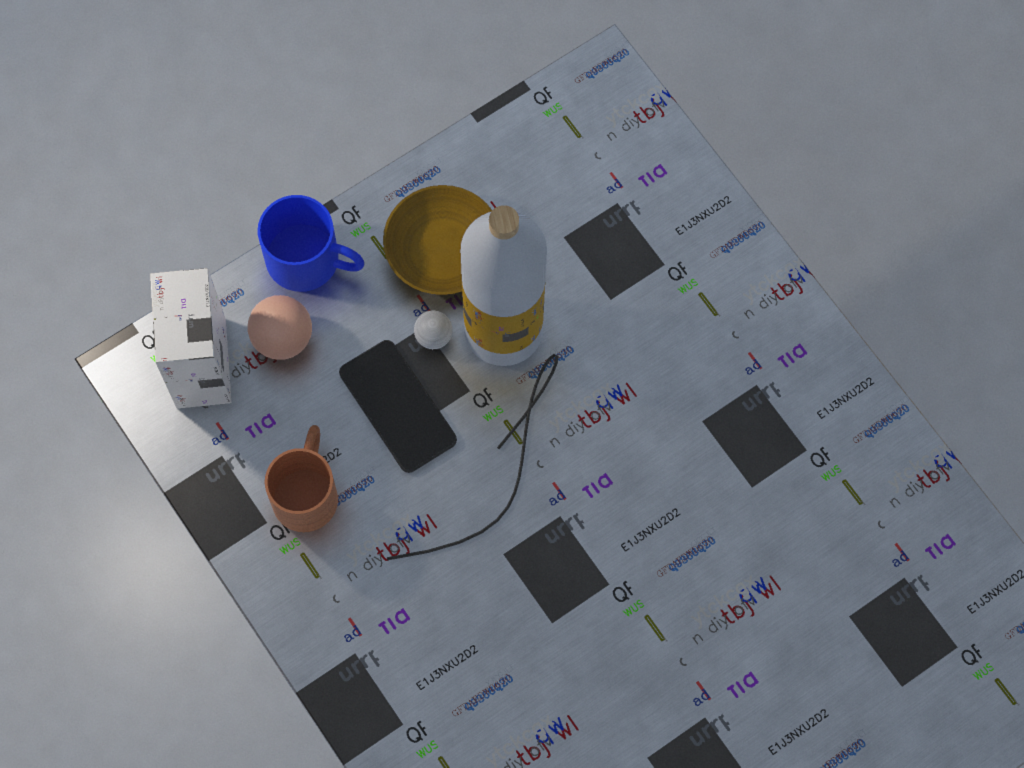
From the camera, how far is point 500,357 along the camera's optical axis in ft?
7.744

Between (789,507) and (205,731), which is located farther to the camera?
(205,731)

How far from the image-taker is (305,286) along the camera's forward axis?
2.400m

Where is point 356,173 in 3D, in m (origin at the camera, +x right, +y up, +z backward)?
(-0.227, 0.307, -3.124)

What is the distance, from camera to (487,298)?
2198mm

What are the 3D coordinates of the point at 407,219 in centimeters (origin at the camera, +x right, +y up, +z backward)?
(-11.8, 18.6, -242.6)

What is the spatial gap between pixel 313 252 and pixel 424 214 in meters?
0.133

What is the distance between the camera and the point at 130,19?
320.4cm

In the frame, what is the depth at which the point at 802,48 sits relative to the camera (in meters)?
3.194

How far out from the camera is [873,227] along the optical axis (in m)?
3.101

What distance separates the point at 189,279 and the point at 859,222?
120.4 centimetres

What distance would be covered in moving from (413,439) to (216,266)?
0.825m

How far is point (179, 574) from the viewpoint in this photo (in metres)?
2.930

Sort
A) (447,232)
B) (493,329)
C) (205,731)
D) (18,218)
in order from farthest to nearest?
(18,218)
(205,731)
(447,232)
(493,329)

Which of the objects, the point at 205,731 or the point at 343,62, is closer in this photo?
the point at 205,731

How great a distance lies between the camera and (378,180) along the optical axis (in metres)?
2.458

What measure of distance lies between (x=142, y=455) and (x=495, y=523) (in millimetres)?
395
